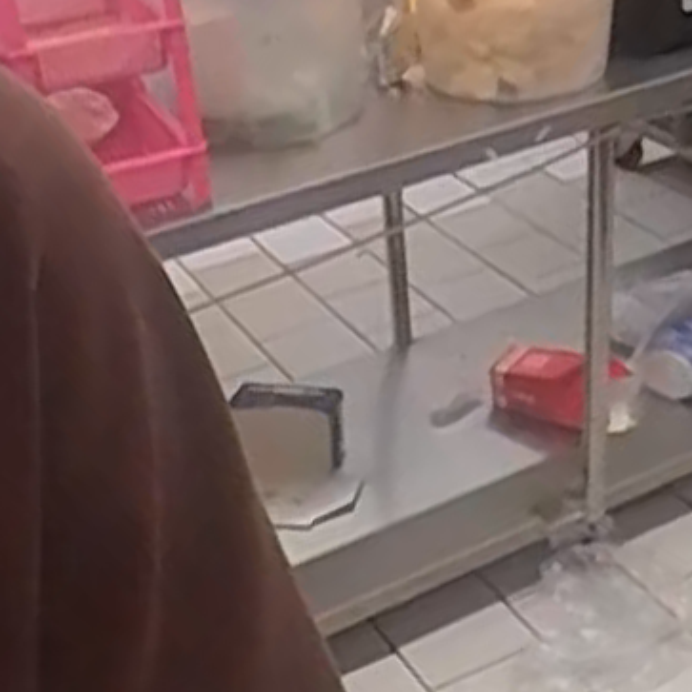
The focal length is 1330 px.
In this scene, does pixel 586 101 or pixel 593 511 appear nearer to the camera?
pixel 586 101

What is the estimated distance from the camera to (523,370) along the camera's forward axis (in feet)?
7.35

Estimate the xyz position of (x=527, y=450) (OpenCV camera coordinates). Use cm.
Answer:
(29.9, 17.3, 217.7)

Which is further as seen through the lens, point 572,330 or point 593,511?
point 572,330

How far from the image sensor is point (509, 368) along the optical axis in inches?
89.70

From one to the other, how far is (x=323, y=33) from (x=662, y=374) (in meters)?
0.98

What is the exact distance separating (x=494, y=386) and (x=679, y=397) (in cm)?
32.5

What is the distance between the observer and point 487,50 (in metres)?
1.65

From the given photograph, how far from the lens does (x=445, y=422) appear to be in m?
2.34

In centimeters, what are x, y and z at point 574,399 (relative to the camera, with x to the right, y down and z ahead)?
(37.0, 8.6, 213.0)

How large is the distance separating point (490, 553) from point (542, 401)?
0.27 meters

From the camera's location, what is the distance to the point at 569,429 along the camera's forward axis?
6.932 feet

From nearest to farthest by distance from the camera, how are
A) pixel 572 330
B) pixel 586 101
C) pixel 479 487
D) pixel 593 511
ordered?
pixel 586 101 < pixel 593 511 < pixel 479 487 < pixel 572 330

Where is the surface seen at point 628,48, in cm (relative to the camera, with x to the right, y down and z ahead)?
(38.4, -40.3, 181.3)

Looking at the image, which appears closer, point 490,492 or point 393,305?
point 490,492

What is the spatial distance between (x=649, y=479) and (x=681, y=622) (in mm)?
382

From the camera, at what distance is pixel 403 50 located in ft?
5.55

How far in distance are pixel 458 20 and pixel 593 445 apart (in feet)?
2.38

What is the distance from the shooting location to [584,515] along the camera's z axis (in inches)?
79.01

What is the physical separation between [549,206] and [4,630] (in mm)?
2656

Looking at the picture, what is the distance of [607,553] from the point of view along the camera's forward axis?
2.04 metres

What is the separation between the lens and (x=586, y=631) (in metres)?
1.97

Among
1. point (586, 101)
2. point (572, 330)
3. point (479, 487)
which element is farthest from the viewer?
point (572, 330)
